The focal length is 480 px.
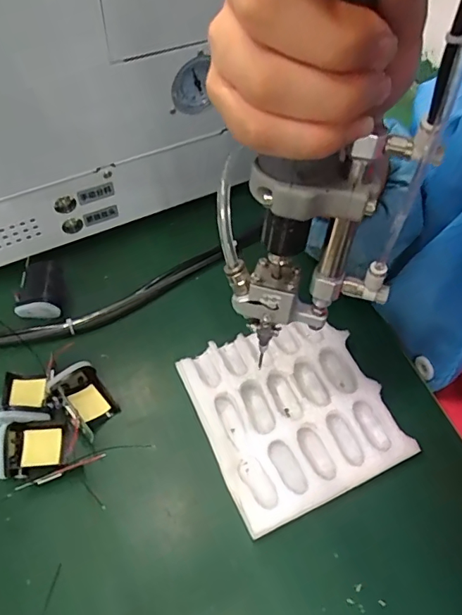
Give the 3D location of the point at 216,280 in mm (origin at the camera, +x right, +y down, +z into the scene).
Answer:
(-12, -23, 416)

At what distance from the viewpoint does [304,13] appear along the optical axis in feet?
0.488

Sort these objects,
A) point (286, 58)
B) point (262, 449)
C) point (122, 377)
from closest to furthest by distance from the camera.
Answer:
point (286, 58)
point (262, 449)
point (122, 377)

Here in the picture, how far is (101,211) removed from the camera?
40.4 cm

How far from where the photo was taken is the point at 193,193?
437 mm

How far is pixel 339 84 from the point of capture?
0.161 meters

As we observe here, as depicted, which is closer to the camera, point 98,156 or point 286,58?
point 286,58

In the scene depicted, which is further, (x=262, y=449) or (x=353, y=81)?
(x=262, y=449)

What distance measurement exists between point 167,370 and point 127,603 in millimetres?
154

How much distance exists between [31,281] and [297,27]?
311 millimetres

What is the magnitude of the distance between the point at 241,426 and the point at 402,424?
128mm

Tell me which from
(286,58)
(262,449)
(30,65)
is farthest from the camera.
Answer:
(262,449)

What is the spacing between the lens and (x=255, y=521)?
306mm

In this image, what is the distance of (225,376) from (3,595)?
192 mm

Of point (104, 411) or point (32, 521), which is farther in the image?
point (104, 411)

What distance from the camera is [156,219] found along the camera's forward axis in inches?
17.41

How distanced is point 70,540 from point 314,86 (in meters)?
0.296

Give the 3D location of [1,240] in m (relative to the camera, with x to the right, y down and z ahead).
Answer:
(-0.180, -0.053, 0.381)

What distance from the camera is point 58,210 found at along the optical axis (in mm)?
384

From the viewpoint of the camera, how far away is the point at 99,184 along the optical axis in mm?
381

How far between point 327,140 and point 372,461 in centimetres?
23.4

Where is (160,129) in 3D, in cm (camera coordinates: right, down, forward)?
(-5.4, -13.6, 37.1)

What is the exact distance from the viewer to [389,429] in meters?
0.337
